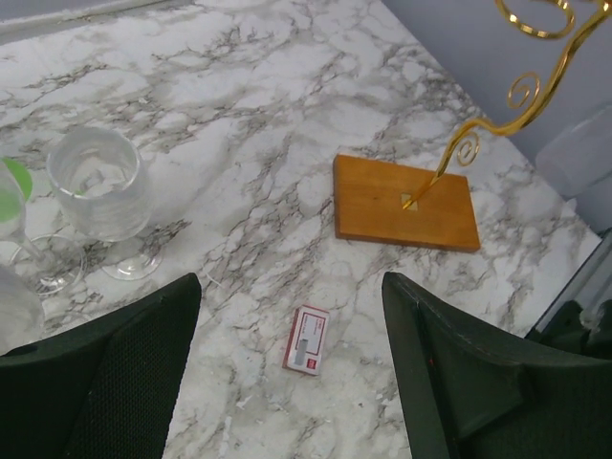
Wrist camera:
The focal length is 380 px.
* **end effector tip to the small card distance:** 0.281 m.
